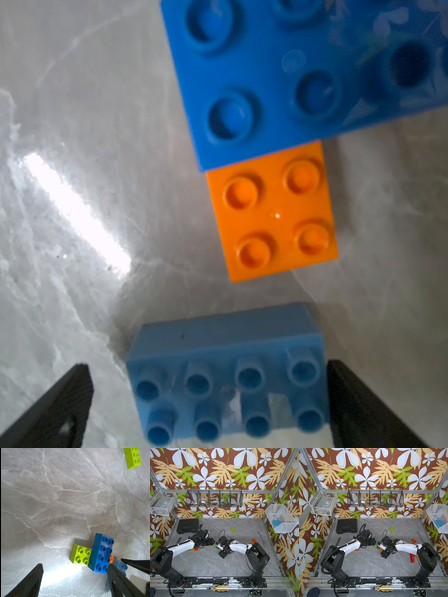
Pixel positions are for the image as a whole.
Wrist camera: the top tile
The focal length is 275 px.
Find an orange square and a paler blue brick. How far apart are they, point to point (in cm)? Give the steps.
Orange square: at (273, 212), depth ≈ 7.9 cm
Paler blue brick: at (229, 387), depth ≈ 8.7 cm
Offset across the image ≈ 5.3 cm
Depth offset = 8.7 - 7.9 = 0.8 cm
Distance = √(offset across the image² + depth offset²) = √(5.3² + 0.8²) = 5.4 cm
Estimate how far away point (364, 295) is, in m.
0.10
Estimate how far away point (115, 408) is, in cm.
11.8
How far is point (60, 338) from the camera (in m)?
0.11
